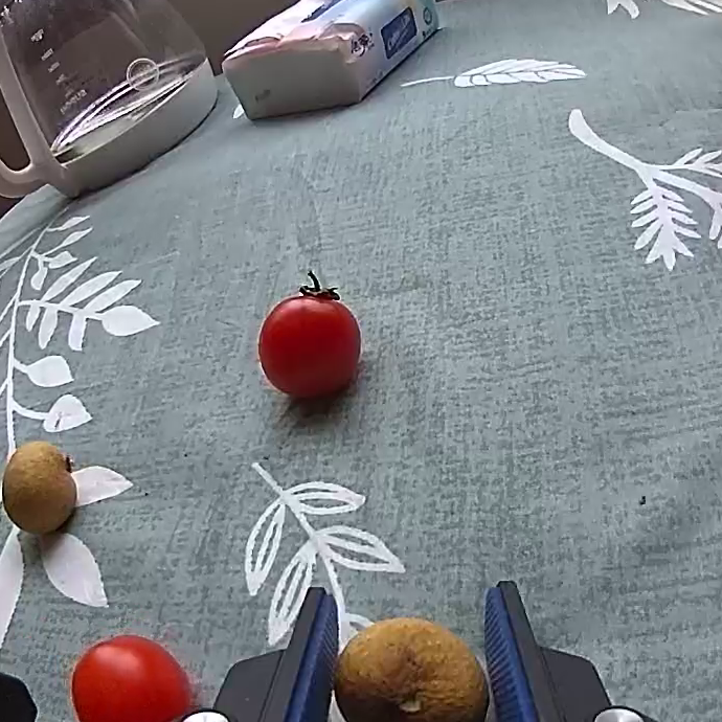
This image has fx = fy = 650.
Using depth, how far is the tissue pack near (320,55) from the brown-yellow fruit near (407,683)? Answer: Looks like 33 cm.
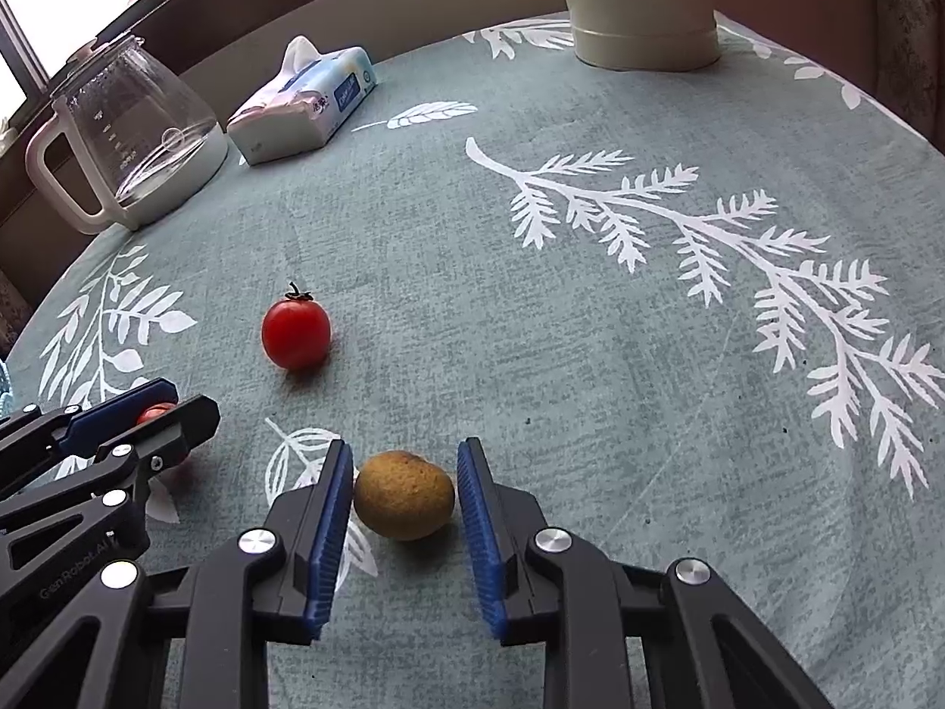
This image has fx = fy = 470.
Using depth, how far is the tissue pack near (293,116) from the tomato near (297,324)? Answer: Looks like 23 cm.
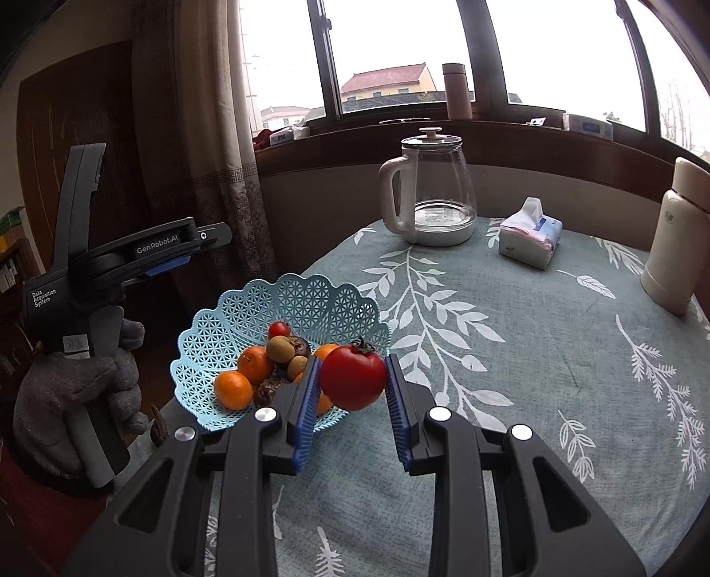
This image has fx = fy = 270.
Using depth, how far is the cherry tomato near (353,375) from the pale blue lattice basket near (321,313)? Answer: Looks like 22 cm.
